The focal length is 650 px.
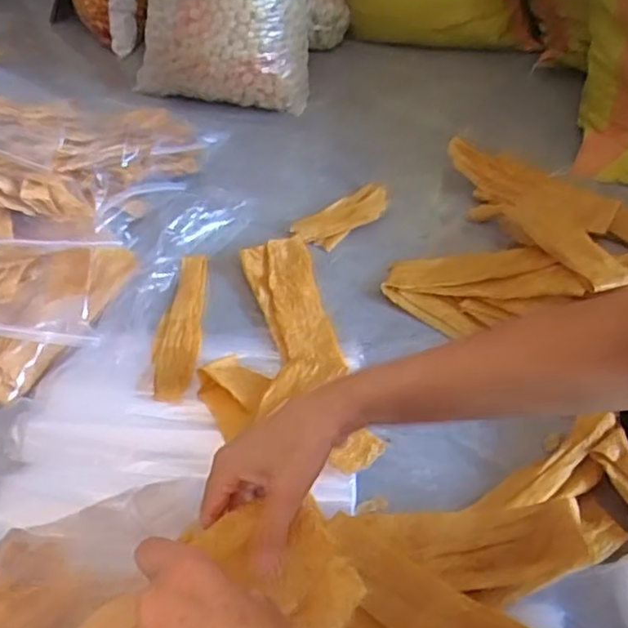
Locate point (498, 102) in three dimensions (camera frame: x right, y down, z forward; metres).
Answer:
(0.402, -0.461, 1.408)

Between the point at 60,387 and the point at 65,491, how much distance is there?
157 millimetres

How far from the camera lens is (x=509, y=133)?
133.9 cm

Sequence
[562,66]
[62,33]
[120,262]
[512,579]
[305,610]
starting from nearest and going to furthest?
[305,610] < [512,579] < [120,262] < [562,66] < [62,33]

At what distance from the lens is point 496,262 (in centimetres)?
110.1

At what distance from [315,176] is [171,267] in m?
0.381

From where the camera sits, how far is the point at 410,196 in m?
1.246

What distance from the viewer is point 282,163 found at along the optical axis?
134.3 cm

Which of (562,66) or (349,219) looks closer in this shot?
(349,219)

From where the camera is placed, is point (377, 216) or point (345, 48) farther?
point (345, 48)

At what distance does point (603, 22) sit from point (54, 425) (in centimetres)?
113.6

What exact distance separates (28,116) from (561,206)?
3.033 feet

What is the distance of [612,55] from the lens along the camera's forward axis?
3.943 feet

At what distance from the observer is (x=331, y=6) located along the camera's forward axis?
160.9cm

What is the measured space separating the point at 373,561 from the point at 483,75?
1.167 m

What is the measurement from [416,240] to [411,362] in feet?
2.529

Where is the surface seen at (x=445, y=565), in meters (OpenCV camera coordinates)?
(0.146, 0.278, 0.733)

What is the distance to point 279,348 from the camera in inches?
40.07

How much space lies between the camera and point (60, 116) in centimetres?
111.2

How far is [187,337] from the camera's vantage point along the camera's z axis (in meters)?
1.040

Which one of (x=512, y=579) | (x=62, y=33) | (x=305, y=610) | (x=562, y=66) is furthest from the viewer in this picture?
(x=62, y=33)

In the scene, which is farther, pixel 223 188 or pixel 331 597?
pixel 223 188

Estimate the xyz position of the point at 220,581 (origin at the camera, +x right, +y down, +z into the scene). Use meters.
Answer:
(-0.042, 0.122, 0.302)
